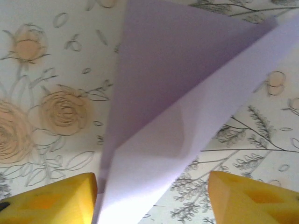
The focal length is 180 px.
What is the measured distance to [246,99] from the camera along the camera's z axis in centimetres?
10.3

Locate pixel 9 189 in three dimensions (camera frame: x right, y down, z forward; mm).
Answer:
(-91, 50, 116)

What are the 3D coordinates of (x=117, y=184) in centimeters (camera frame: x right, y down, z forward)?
(-2.1, 4.5, 11.3)

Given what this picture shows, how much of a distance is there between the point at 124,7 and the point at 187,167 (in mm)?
97

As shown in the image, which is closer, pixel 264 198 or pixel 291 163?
pixel 264 198

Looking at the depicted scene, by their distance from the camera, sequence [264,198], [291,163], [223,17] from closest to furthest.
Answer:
[264,198] < [223,17] < [291,163]

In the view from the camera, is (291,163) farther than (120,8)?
Yes

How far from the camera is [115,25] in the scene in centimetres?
9.2

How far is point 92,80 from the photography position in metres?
0.10

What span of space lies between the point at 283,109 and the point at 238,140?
0.03 metres

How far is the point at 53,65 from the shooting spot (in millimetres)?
97

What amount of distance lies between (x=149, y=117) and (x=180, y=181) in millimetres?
47

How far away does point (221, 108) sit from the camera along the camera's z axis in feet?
0.34

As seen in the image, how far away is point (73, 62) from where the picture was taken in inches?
3.81

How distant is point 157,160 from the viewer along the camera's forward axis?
109mm

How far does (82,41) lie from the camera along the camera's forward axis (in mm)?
94

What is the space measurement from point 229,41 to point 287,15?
0.03 metres

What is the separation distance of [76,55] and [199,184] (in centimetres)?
10.6

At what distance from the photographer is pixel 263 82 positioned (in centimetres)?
10.1

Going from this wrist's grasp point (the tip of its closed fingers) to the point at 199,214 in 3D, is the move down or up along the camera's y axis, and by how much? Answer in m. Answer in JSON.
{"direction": "down", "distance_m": 0.034}

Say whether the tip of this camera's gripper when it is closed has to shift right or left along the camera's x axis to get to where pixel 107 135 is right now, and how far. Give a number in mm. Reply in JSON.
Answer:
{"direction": "left", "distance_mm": 27}

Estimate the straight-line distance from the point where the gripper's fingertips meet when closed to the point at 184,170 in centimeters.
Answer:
2.9

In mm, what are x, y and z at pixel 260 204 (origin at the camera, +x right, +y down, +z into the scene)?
(37, 31, 60)

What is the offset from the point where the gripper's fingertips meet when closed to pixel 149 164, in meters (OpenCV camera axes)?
(-0.002, -0.004, 0.016)

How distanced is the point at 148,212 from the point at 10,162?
0.09 meters

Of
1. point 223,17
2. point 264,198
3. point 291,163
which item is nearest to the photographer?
point 264,198
